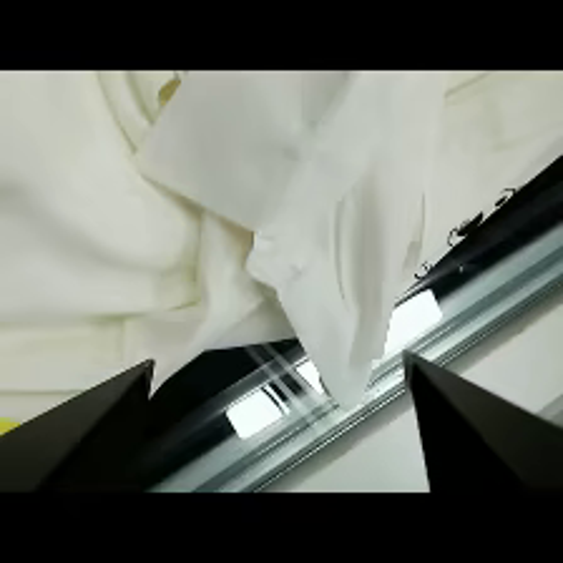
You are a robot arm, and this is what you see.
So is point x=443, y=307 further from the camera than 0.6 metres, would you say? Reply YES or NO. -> NO.
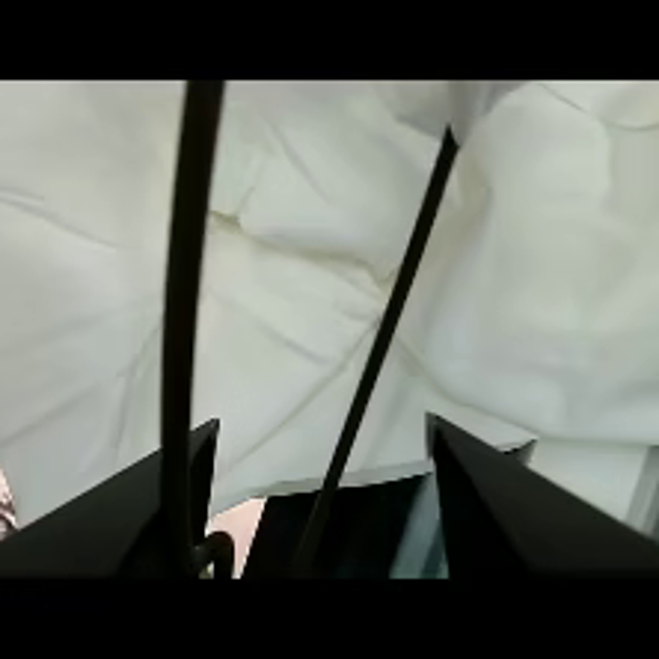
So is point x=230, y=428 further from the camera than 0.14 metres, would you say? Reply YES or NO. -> YES.
